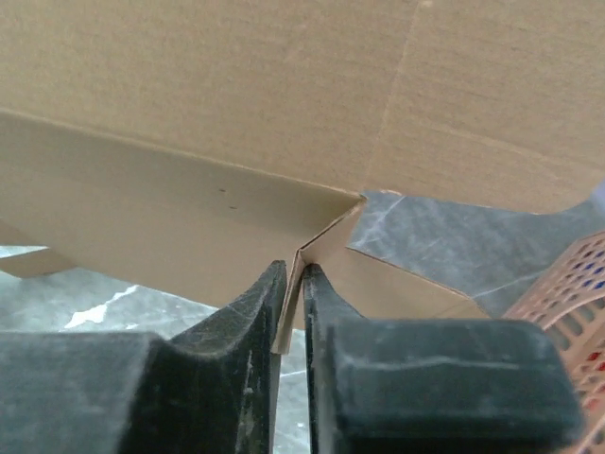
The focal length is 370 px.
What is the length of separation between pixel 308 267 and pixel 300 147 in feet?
0.152

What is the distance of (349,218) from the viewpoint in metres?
0.132

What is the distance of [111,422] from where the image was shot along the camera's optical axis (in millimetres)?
30

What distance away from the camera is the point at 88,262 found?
0.363 m

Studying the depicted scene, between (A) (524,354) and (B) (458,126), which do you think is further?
(B) (458,126)

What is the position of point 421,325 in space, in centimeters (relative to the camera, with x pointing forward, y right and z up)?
(3.4, 1.0, -0.9)

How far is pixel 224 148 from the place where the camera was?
0.119 m

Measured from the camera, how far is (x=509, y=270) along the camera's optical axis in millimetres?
437

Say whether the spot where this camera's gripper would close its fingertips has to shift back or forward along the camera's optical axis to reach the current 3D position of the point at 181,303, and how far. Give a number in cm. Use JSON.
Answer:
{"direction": "forward", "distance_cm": 24.3}

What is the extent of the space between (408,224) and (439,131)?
0.351 metres

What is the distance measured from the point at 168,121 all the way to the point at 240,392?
88mm

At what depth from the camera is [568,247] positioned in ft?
1.487

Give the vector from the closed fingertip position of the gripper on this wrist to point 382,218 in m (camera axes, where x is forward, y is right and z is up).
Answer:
(0.295, 0.090, 0.024)

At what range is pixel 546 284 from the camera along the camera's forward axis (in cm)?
41.2

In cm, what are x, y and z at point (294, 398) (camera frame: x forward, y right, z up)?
(37.3, -1.5, -17.6)

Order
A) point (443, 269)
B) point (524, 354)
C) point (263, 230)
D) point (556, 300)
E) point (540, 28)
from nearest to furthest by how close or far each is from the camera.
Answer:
1. point (524, 354)
2. point (540, 28)
3. point (263, 230)
4. point (556, 300)
5. point (443, 269)

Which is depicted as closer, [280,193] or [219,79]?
[219,79]

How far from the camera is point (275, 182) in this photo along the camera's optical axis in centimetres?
12.6

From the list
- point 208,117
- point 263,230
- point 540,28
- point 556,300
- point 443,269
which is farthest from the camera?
point 443,269

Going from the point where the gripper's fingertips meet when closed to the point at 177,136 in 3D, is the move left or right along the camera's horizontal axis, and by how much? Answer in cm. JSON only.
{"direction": "left", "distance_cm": 4.0}

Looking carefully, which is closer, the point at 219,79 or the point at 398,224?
the point at 219,79

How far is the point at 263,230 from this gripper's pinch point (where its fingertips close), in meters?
0.031

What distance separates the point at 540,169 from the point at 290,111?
7.4 cm

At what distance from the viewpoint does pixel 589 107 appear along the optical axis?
0.095 m

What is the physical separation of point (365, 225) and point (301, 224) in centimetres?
29.5

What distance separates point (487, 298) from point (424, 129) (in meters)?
0.378

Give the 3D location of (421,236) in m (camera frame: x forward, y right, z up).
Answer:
(0.441, 0.132, -0.015)
